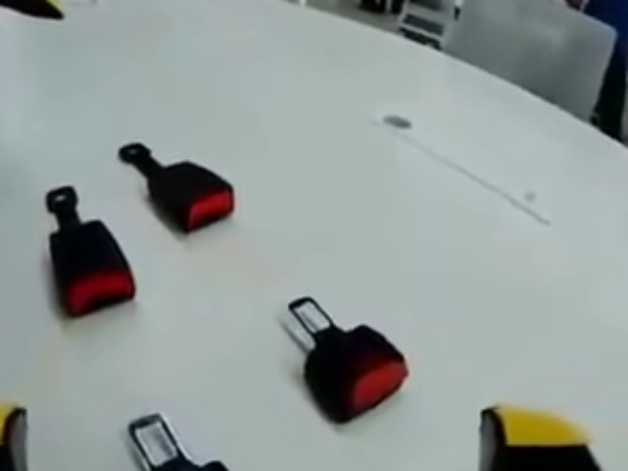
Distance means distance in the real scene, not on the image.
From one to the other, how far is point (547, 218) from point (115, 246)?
0.470 metres

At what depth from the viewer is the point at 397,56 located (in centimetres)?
93.1

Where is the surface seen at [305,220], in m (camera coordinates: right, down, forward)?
(-0.007, -0.013, 0.380)

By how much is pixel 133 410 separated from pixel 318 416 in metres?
0.106

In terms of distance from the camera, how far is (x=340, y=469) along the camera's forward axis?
0.213m

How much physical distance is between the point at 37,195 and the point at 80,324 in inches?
6.53

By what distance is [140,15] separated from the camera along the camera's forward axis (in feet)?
3.162

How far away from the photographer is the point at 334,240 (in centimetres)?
36.6

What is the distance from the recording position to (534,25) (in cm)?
96.8

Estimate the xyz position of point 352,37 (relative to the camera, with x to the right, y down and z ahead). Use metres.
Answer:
(0.113, -0.493, 1.009)

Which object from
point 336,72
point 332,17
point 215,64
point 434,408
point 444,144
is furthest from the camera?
point 332,17

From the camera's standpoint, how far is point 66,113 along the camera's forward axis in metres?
0.469

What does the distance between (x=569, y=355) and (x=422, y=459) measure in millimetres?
174

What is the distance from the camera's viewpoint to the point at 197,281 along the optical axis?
0.986 feet

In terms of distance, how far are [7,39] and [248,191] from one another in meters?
0.821

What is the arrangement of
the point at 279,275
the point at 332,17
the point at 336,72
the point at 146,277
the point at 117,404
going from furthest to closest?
the point at 332,17
the point at 336,72
the point at 279,275
the point at 146,277
the point at 117,404

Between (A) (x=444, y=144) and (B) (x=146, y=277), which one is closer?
(B) (x=146, y=277)

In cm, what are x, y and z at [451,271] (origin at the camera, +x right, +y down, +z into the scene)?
(12.0, 3.1, 36.3)

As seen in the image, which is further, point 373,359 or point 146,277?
point 146,277

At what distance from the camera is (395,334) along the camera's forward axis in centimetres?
29.7

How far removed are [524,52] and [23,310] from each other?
47.82 inches

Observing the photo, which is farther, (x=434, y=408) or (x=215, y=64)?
(x=215, y=64)

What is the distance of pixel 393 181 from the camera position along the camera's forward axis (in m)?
0.465
